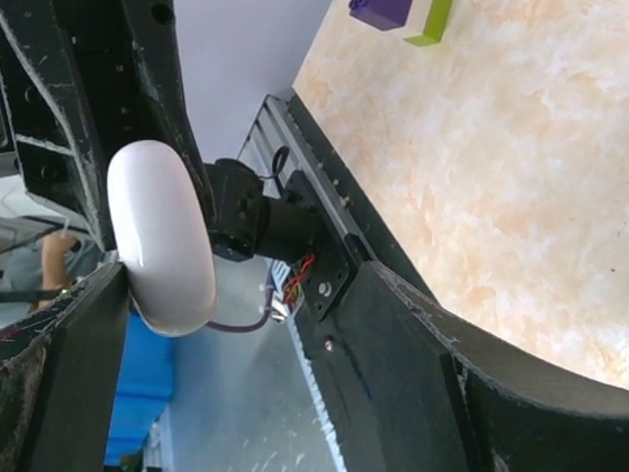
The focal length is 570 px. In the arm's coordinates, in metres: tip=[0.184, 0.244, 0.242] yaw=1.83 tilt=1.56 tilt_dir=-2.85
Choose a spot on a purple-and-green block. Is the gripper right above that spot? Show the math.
Purple-and-green block: pixel (399, 0)
Going straight down, the gripper lands at: (245, 271)
Error right in the picture ≈ -0.068 m (as if seen from straight overhead; perspective puts the point's pixel right of the landing spot)
Error up in the picture ≈ 0.347 m
Picture right, in the arm's axes = (cos(yaw), sin(yaw)) = (cos(1.83), sin(1.83)) = (-0.256, 0.967)
Picture up, in the arm's axes = (-sin(yaw), cos(yaw)) = (-0.967, -0.256)
Move = error right × picture right + error up × picture up = -0.068 × (-0.256, 0.967) + 0.347 × (-0.967, -0.256) = (-0.318, -0.155) m
Target = tip + move = (0.184, 0.244) + (-0.318, -0.155) = (-0.134, 0.089) m
Length of the move = √((-0.318)² + (-0.155)²) = 0.354 m
Lined up (within 0.02 m)? 0.354 ≥ 0.02, so no
